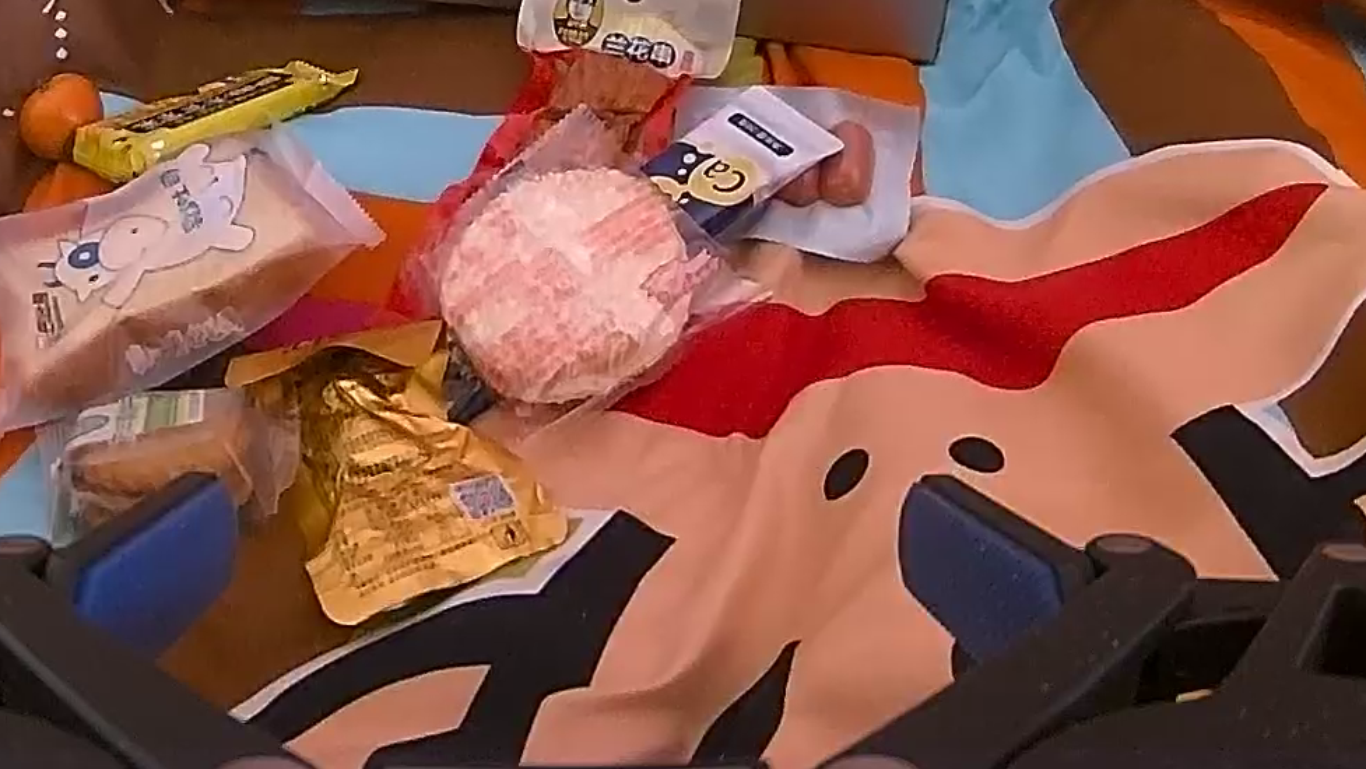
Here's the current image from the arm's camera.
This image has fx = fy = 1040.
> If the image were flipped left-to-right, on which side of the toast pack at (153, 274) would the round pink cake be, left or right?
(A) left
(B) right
A
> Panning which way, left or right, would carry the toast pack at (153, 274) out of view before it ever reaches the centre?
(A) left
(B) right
B
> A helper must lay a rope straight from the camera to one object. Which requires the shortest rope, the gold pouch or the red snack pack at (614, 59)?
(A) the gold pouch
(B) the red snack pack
A
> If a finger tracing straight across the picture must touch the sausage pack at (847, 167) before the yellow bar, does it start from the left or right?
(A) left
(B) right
B
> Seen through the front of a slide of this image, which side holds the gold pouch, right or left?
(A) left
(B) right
A
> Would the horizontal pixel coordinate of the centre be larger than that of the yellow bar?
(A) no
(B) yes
B
